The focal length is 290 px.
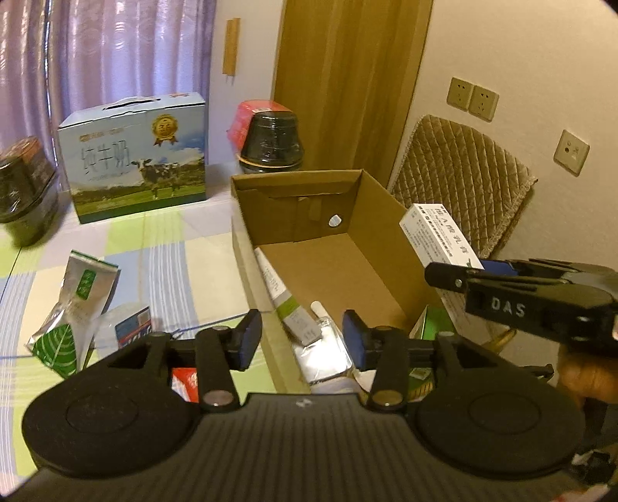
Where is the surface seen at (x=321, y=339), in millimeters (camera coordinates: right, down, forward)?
(18, 100, 299)

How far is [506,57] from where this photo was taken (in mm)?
505

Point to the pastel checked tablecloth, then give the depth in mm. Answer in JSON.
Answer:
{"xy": [174, 247], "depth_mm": 438}

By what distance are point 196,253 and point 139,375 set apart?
396mm

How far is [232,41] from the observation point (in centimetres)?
79.0

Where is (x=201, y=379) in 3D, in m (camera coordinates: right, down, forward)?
(-0.027, 0.035, 0.068)

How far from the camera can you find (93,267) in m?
0.334

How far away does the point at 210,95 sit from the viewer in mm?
1179

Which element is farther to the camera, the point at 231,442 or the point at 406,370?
the point at 406,370

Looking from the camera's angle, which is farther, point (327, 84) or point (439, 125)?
point (439, 125)

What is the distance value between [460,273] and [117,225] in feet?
1.751

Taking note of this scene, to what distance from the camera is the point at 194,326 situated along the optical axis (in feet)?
1.105

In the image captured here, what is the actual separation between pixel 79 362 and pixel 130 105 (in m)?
0.423

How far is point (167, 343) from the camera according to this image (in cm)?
8.7

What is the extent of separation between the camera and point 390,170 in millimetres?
1010

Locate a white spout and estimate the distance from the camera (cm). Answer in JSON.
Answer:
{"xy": [318, 309], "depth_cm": 38.1}

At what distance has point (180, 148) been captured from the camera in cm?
45.7

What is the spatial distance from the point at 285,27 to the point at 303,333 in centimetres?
65.3

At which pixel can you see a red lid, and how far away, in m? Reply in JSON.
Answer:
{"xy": [242, 123], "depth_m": 0.516}

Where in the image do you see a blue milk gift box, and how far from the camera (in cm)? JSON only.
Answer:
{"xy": [135, 155], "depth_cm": 42.2}

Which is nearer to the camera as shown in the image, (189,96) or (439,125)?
(189,96)
